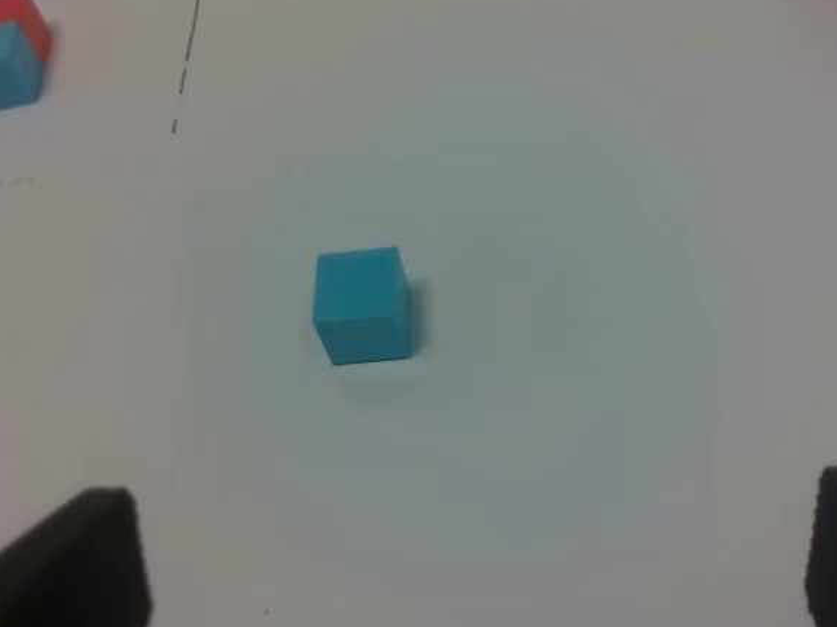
**Question:** sideways move needed to align with the blue cube near x=363, y=304? (in mm) Use signs: + is right.
**Answer:** -37

**Question:** Along the tool's pointing axis, how far past the tip is the blue cube near x=363, y=304? (in mm)
**Answer:** 274

